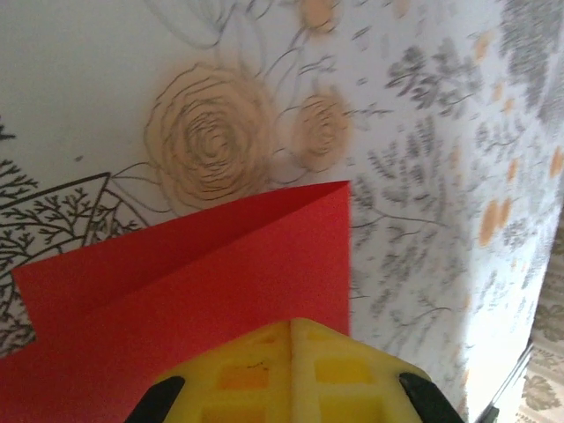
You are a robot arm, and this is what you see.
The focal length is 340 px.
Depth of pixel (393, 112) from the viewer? roughly 147 millimeters
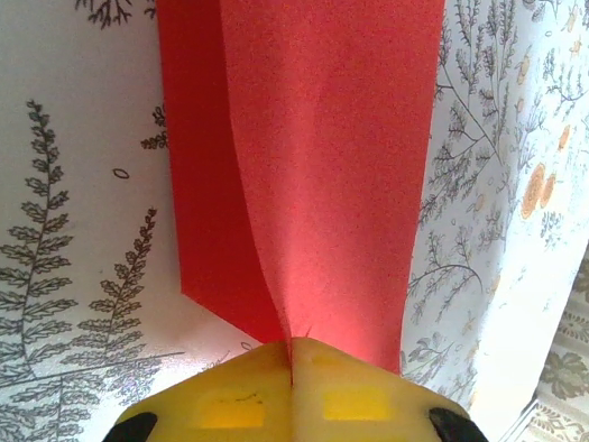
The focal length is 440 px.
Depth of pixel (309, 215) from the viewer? roughly 119 millimeters
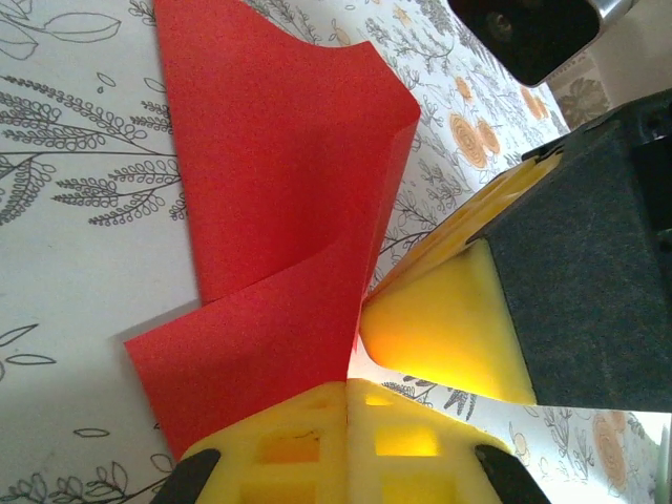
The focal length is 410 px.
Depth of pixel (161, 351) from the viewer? roughly 88 millimeters
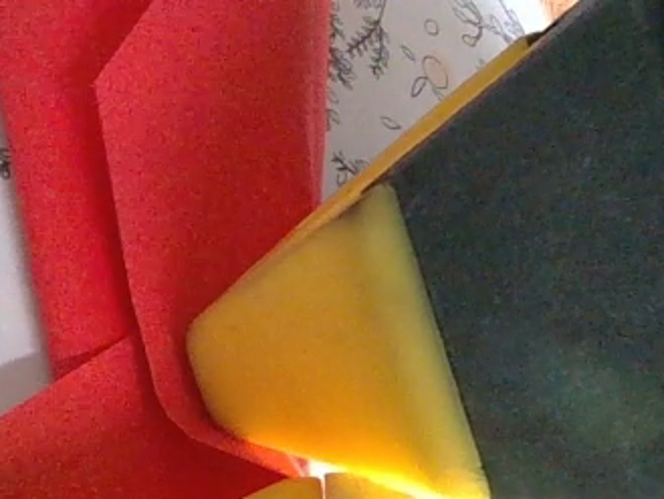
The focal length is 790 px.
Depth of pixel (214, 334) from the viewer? roughly 98 millimeters
